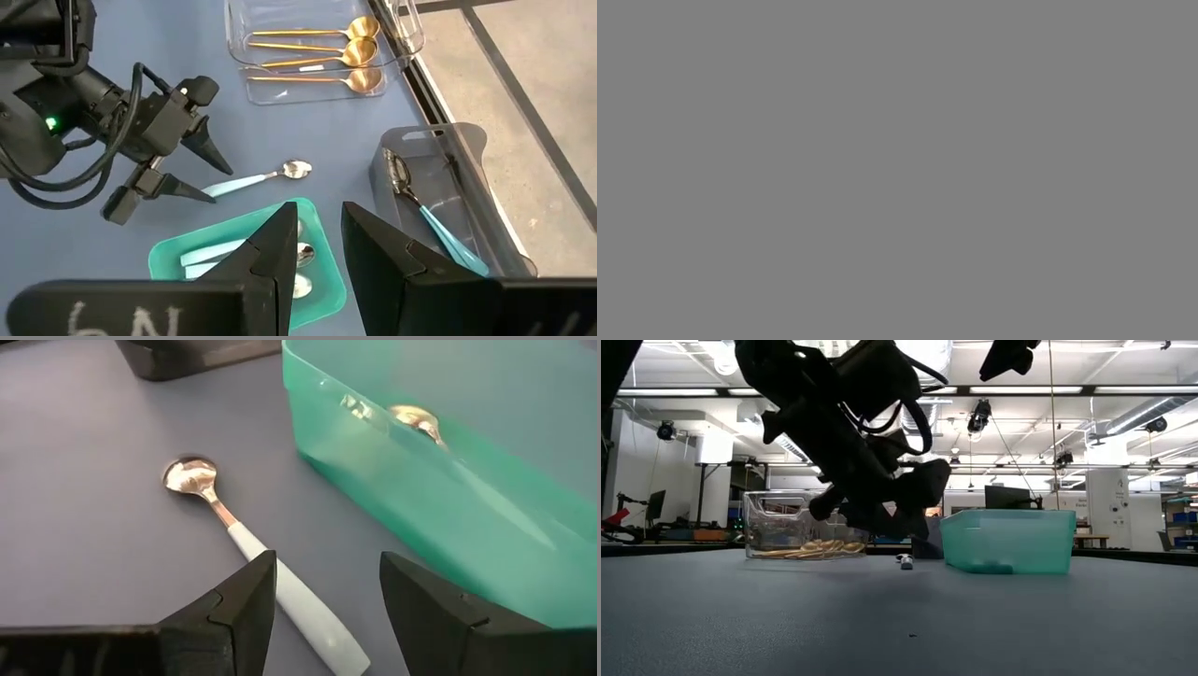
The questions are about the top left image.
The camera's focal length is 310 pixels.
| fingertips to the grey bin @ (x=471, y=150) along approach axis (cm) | 27.4 |
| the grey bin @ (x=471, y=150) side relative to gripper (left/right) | right |
